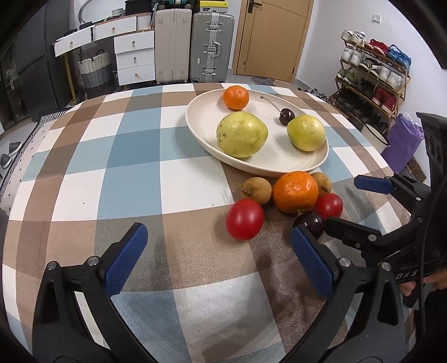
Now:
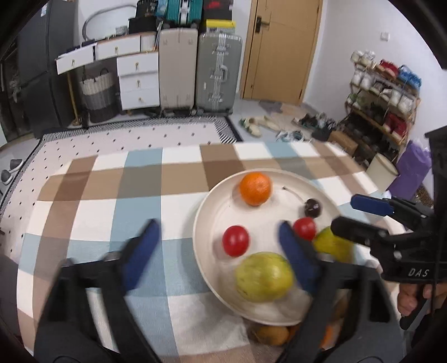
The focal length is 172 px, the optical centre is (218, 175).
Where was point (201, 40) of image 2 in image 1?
[195, 19]
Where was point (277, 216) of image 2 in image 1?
hidden
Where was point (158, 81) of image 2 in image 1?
[154, 57]
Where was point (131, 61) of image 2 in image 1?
[128, 40]
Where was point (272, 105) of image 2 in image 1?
[264, 80]
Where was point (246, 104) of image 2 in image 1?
[239, 78]
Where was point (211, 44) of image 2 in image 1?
[204, 23]
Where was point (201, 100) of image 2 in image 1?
[194, 74]
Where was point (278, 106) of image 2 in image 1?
[270, 82]
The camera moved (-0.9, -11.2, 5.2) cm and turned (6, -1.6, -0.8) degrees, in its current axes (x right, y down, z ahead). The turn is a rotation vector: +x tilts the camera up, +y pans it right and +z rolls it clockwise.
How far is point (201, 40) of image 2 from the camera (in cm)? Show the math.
In image 1: (195, 19)
Lens distortion: too large to triangulate
Depth: about 100.1 cm
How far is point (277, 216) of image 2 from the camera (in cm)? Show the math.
In image 1: hidden, so can't triangulate
Depth: about 20.8 cm
